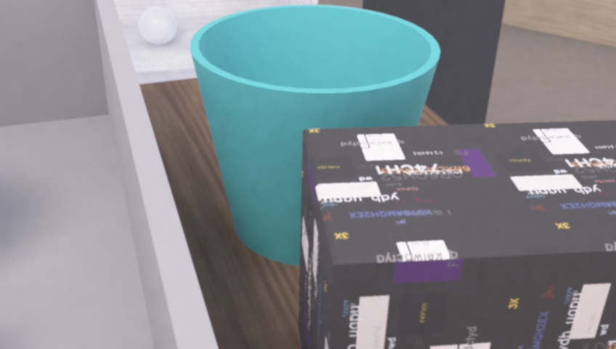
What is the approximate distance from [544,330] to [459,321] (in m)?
0.021

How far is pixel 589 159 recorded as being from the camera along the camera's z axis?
0.190 metres

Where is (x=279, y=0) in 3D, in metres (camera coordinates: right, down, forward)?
(-0.058, -0.352, 1.453)

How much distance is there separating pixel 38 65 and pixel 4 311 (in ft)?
0.483

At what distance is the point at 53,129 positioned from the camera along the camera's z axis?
0.353 metres

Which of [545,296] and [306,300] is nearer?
[545,296]

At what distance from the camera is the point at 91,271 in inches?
10.18

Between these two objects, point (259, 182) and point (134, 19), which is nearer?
point (259, 182)

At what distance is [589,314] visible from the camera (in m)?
0.166

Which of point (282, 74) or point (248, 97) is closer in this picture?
point (248, 97)

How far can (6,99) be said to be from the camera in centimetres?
34.9

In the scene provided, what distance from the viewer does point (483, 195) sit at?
0.173 metres

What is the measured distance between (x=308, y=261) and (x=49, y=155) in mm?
180

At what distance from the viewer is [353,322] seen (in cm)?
15.9

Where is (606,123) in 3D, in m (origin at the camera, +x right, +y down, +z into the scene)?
(0.087, -0.015, 0.209)

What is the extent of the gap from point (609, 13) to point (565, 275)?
318.5cm

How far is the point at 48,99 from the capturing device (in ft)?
1.165
